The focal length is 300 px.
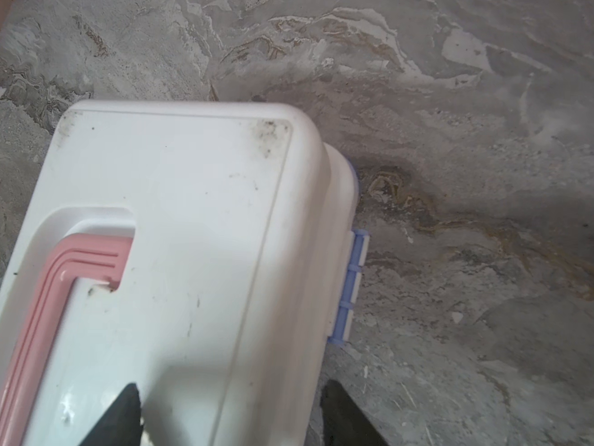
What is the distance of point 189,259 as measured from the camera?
0.10m

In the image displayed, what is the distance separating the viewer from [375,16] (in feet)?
0.84

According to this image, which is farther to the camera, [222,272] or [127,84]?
[127,84]

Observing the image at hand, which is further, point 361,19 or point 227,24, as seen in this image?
point 227,24

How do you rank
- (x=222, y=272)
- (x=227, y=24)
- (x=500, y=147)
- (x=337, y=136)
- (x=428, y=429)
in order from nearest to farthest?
(x=222, y=272), (x=428, y=429), (x=500, y=147), (x=337, y=136), (x=227, y=24)

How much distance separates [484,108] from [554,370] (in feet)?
0.46

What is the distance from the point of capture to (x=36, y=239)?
0.384ft

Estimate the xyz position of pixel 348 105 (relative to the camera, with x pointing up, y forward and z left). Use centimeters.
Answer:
(8.2, 24.2, -3.5)

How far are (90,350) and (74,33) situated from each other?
0.46 meters

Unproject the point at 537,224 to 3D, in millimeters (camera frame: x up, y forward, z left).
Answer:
(-1, 200, -125)

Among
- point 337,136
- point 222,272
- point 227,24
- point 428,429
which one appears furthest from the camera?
point 227,24

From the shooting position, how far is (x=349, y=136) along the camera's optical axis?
236 mm

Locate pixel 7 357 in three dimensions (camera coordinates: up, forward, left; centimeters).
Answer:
(-5.7, 10.8, 12.8)

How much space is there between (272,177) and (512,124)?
18.1 cm

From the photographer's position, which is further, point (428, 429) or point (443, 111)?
point (443, 111)

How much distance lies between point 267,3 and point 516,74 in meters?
0.20

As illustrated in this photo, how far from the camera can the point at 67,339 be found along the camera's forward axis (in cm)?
10.5

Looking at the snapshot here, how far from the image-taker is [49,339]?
10.8cm

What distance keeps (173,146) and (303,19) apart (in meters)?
0.22

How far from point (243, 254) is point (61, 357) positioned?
0.09 m

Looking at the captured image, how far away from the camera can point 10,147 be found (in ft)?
1.12

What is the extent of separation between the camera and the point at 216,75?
280mm

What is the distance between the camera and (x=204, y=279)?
0.304 feet
